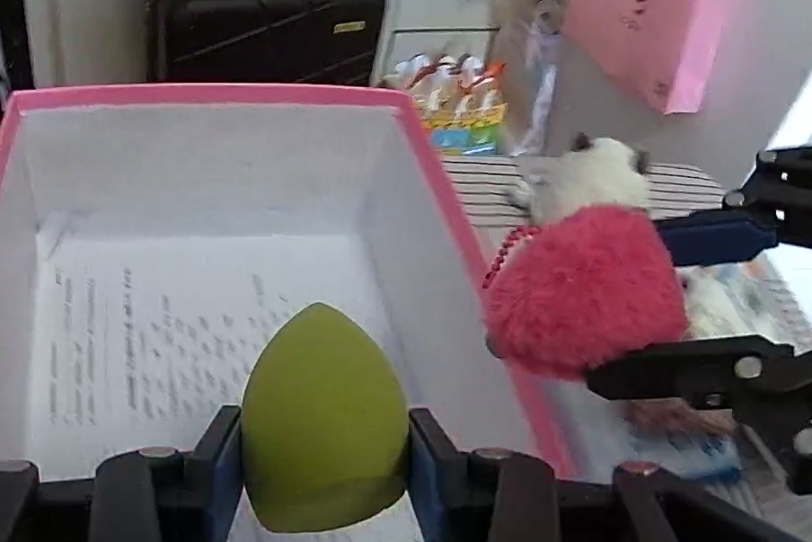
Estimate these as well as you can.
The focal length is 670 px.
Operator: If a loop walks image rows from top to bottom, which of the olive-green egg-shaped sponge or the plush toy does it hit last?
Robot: the olive-green egg-shaped sponge
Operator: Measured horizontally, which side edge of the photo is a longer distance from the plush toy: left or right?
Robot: left
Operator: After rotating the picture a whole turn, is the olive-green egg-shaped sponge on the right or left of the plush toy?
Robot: left
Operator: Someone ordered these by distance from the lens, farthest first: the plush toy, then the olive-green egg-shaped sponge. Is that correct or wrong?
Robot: correct
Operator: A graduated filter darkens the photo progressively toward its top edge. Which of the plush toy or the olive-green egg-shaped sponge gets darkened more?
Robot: the plush toy
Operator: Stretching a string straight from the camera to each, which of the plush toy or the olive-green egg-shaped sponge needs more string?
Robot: the plush toy
